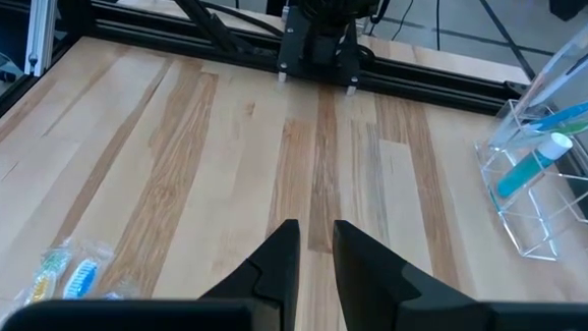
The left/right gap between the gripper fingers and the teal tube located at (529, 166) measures twenty-seven centimetres right.
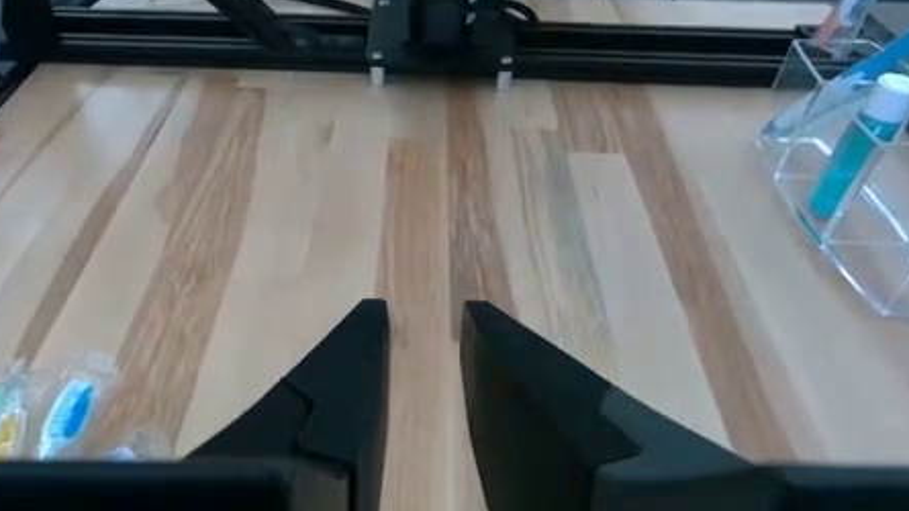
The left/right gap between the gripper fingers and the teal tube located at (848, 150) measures twenty-nine centimetres right.
